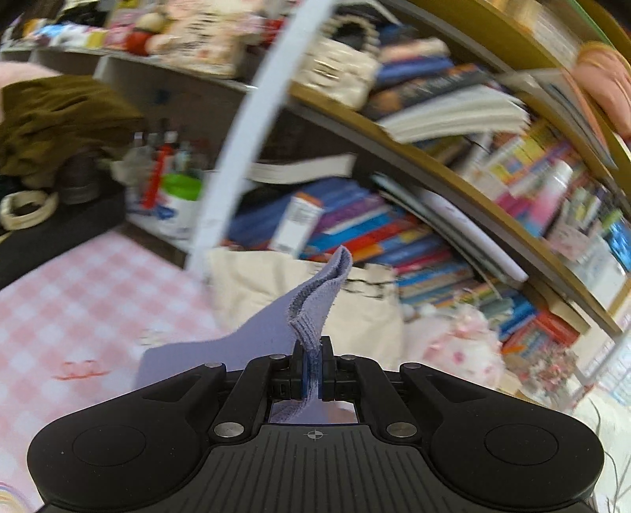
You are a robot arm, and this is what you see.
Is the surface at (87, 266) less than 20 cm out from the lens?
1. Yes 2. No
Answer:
2.
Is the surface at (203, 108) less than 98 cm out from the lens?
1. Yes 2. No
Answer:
1.
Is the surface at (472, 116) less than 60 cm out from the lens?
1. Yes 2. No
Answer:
1.
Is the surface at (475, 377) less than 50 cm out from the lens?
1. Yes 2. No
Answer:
1.
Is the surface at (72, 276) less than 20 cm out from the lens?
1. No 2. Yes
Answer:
1.
